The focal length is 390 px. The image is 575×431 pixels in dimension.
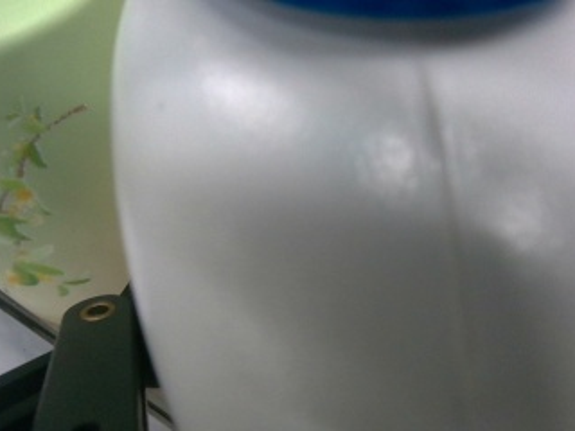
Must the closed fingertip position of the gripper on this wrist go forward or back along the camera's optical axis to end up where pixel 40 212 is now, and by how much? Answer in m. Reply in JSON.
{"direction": "back", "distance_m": 0.018}

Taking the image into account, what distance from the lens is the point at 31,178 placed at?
8.7 centimetres

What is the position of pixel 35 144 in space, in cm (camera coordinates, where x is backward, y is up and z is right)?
(-8.2, 1.5, -5.5)

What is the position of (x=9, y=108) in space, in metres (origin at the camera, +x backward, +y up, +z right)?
(-0.075, 0.021, -0.055)

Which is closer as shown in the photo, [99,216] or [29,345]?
[99,216]

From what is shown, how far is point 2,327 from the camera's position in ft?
0.717

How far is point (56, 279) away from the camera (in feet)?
0.386

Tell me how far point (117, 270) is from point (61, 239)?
2.0 cm

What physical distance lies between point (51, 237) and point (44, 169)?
0.024 metres

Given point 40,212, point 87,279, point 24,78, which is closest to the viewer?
point 24,78

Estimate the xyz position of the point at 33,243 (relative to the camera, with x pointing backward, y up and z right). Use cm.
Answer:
(-10.1, -0.7, -6.8)

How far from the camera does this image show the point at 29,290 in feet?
0.398

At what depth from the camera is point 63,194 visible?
9.4 cm

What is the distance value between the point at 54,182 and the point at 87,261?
0.034 m

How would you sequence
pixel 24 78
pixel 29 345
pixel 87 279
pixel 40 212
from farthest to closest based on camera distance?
pixel 29 345 > pixel 87 279 > pixel 40 212 > pixel 24 78

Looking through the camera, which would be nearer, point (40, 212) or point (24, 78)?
point (24, 78)

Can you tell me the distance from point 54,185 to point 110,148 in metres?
0.017

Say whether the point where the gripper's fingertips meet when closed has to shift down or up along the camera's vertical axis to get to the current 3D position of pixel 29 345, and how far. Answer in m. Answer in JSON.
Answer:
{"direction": "down", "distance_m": 0.067}

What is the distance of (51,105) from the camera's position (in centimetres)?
8.0

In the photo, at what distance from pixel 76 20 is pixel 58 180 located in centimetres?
3.6

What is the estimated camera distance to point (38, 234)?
100 mm

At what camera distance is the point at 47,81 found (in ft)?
0.254

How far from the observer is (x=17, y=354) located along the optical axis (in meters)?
0.211

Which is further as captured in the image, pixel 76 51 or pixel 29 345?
pixel 29 345

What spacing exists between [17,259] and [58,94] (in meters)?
0.053

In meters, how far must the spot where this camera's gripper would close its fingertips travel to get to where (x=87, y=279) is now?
0.072

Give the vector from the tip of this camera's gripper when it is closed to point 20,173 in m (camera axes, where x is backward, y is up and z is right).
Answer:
(0.028, 0.016, -0.065)
